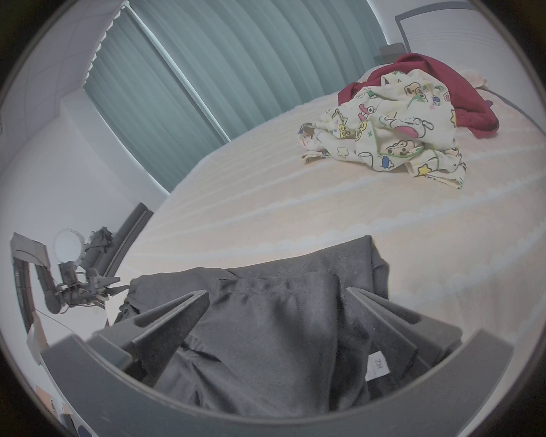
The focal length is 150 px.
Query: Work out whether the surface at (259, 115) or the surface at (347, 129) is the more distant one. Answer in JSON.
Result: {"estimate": "surface at (259, 115)"}
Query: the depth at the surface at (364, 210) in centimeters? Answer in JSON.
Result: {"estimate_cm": 15.7}
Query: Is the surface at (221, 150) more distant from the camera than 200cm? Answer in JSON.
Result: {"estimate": false}
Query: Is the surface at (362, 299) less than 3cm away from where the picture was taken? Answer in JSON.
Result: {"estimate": false}
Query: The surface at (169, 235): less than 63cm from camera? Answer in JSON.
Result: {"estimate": true}
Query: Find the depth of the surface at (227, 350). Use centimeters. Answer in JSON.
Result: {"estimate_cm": 10.8}
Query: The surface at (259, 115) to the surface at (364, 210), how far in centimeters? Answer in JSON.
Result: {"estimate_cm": 148.8}
